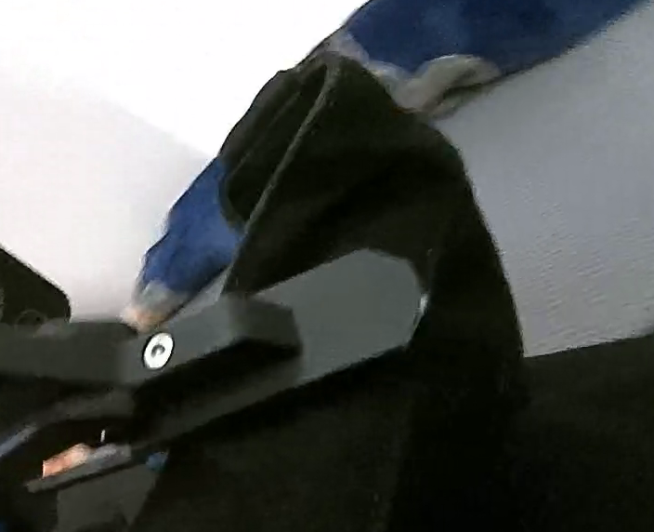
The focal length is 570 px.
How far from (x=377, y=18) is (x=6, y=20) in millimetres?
469

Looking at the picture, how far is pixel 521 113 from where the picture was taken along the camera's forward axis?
16.41 inches

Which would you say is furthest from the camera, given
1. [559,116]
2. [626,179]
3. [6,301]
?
[559,116]

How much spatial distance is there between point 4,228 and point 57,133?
11.05 inches

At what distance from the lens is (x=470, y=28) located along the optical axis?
45.6 centimetres

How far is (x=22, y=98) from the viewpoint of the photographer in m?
0.711

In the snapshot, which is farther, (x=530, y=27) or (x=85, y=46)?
(x=85, y=46)

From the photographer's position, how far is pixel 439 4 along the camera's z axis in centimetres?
46.2

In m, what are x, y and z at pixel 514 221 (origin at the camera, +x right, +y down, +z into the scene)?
(0.119, -0.033, 0.352)

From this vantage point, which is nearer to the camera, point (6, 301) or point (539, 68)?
point (6, 301)

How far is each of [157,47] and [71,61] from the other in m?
0.125

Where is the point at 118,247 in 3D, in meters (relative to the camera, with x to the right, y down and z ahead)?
(-0.342, -0.039, 0.913)

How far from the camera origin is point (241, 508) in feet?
0.276

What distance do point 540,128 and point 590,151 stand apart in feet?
0.198

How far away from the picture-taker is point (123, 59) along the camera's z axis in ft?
2.148

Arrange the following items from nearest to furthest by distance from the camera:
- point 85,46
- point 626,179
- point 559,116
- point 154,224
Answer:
point 626,179
point 559,116
point 85,46
point 154,224

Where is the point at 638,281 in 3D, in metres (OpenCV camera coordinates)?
(0.153, -0.003, 0.253)

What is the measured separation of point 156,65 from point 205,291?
302mm

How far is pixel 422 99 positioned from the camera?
51.6 cm

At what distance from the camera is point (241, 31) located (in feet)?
2.008

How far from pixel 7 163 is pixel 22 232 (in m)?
0.163

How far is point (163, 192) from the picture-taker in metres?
0.810
